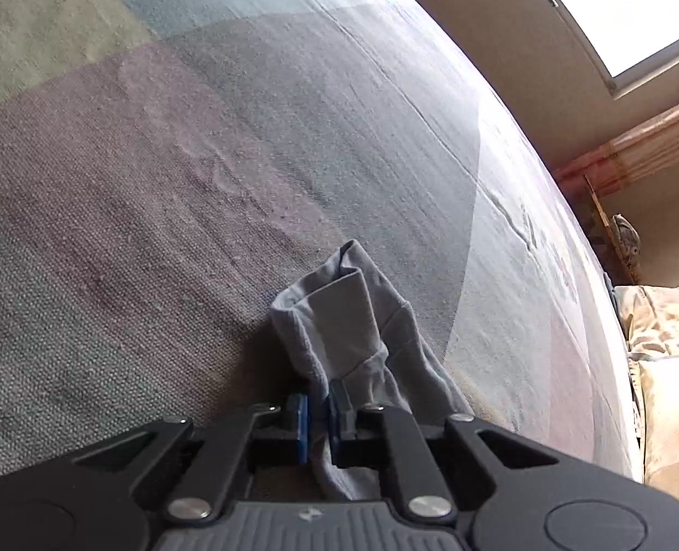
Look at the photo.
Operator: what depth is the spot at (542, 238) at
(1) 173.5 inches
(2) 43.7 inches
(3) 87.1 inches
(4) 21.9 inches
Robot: (4) 21.9 inches
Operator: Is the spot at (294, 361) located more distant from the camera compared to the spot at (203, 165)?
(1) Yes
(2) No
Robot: (2) No
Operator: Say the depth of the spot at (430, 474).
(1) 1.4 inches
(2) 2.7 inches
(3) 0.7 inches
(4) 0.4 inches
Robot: (2) 2.7 inches
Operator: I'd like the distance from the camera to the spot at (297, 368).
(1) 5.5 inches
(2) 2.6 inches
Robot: (1) 5.5 inches
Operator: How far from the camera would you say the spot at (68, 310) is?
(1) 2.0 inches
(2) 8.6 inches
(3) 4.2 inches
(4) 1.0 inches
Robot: (3) 4.2 inches
